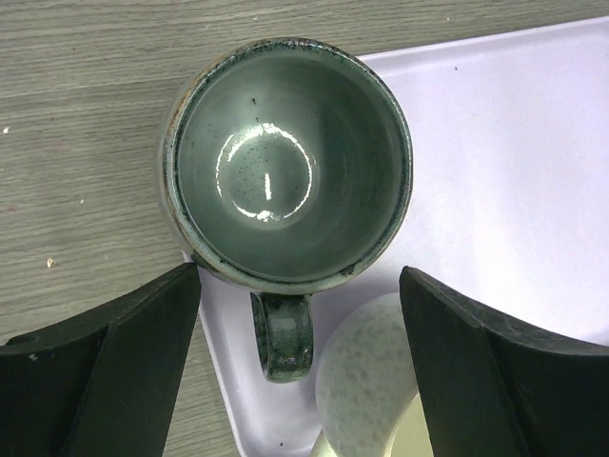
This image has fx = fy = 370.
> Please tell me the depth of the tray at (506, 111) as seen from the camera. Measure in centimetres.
approximately 22.8cm
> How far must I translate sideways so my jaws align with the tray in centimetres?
12.6cm to the right
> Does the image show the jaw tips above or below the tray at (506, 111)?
below
